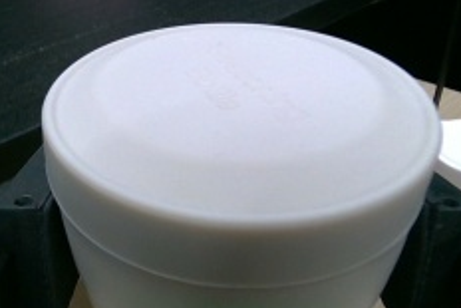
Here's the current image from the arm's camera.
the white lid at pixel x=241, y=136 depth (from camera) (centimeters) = 6.3
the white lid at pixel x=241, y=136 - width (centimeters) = 5.6
